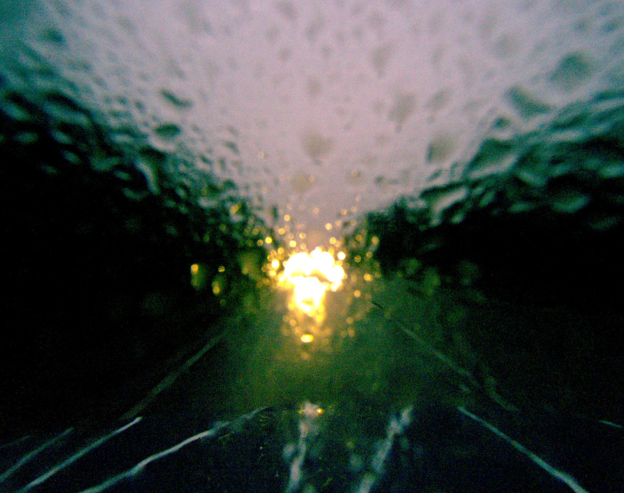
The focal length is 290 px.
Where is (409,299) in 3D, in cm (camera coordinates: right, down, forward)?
(362, 199, 1070)

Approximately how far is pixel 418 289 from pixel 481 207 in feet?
39.5

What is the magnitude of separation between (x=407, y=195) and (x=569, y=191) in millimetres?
24477

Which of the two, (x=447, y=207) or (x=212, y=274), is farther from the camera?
(x=447, y=207)

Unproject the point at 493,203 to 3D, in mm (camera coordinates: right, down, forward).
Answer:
(12045, -2822, 19519)

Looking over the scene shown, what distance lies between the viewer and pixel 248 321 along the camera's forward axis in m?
7.70

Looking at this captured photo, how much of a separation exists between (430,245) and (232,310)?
2242 cm

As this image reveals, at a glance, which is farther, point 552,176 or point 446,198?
point 446,198

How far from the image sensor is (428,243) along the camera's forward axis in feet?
91.4

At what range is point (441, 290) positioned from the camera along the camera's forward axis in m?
12.9

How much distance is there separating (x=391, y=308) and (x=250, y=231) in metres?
44.0

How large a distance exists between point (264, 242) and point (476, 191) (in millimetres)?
35646

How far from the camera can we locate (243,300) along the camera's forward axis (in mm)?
11881

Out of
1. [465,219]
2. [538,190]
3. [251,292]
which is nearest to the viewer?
[251,292]

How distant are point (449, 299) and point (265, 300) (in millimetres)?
6869

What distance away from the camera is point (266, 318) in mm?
7867

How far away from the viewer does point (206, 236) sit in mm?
20639

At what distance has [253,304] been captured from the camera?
35.0 feet

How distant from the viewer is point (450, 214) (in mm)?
24200

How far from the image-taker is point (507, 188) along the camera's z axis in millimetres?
17146

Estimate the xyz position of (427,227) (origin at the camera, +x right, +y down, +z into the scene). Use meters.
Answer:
(10.85, -1.78, 27.48)

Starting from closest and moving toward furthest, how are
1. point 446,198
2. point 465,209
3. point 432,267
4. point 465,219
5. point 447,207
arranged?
point 465,219, point 465,209, point 432,267, point 447,207, point 446,198

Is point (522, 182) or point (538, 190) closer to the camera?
point (538, 190)
